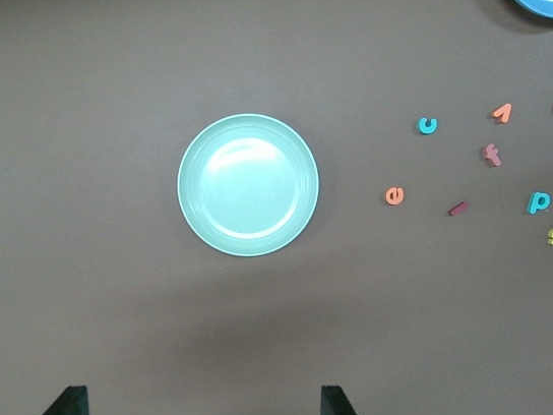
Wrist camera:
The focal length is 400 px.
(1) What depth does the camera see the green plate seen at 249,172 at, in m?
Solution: 0.565 m
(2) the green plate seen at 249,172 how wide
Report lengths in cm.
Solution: 19.6 cm
